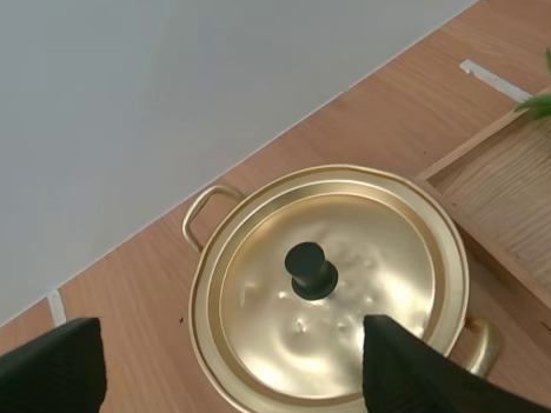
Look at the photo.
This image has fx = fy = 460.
(1) Give the depth of point (143,221) relative to the camera. [inches]
Solution: Approx. 19.0 inches
(2) Please tell me the depth of point (346,251) as seen from the camera. [inches]
Solution: Approx. 11.9 inches
(3) Could you figure out which of point (312,273) and point (217,25) is farther away?
Solution: Point (217,25)
(4) Tell me if point (161,8) is farther away than point (133,264).
Solution: No
